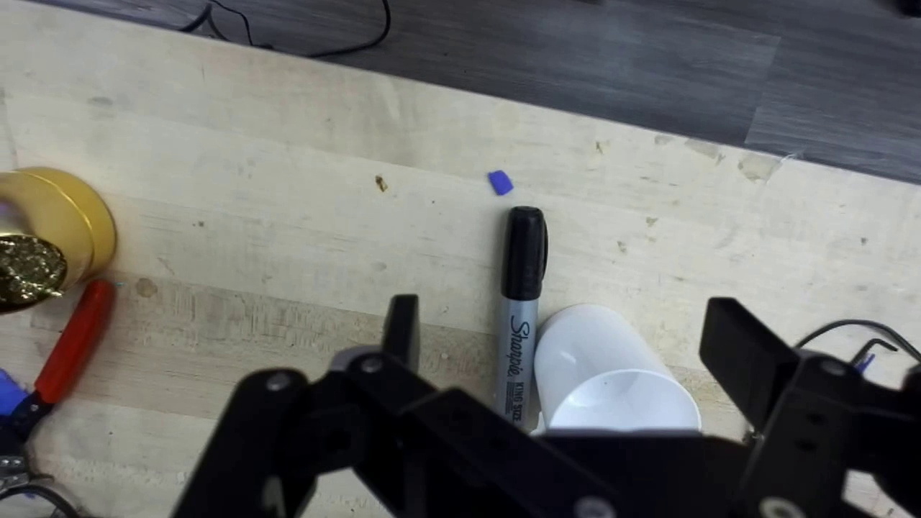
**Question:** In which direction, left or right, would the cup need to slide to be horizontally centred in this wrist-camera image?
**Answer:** Left

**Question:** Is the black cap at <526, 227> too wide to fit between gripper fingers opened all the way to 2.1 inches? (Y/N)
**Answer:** N

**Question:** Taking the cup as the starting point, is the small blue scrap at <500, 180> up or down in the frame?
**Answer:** Up

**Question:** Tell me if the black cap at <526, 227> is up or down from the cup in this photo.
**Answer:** Up

